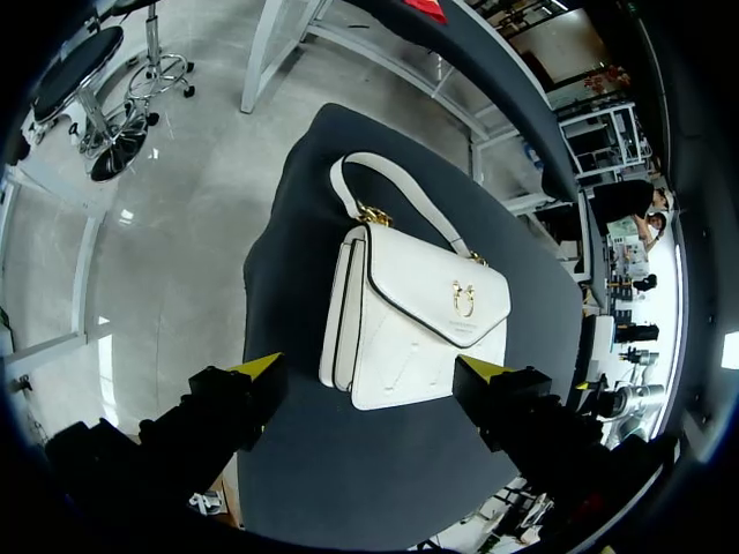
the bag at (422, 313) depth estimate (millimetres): 172
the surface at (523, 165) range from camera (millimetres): 2221
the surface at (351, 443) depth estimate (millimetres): 207
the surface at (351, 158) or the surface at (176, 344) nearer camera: surface at (351, 158)
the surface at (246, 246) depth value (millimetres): 839
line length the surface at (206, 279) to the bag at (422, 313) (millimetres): 865
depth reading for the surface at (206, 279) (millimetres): 757
